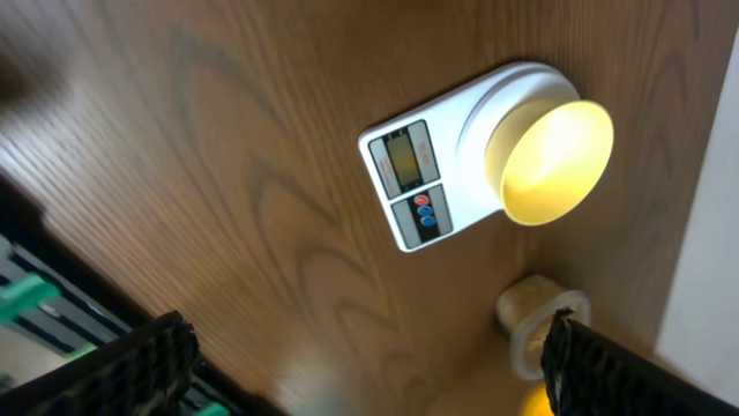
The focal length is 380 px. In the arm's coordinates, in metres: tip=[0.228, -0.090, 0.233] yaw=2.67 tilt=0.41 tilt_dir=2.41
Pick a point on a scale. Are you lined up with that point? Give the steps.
Scale: pixel (437, 154)
Where the gripper would land: (248, 94)
Error right in the picture ≈ 0.157 m
Error up in the picture ≈ -0.063 m
Picture right, in the arm's axes = (cos(yaw), sin(yaw)) = (cos(2.67), sin(2.67)) = (-0.891, 0.454)
Picture up, in the arm's axes = (-sin(yaw), cos(yaw)) = (-0.454, -0.891)
Move = error right * picture right + error up * picture up = 0.157 * (-0.891, 0.454) + (-0.063) * (-0.454, -0.891) = (-0.111, 0.127) m
Goal = tip + move = (0.228, -0.090) + (-0.111, 0.127) = (0.117, 0.037) m
Length of the move = sqrt((-0.111)^2 + 0.127^2) = 0.169 m
Lined up (within 0.02 m)? 0.169 >= 0.02, so no
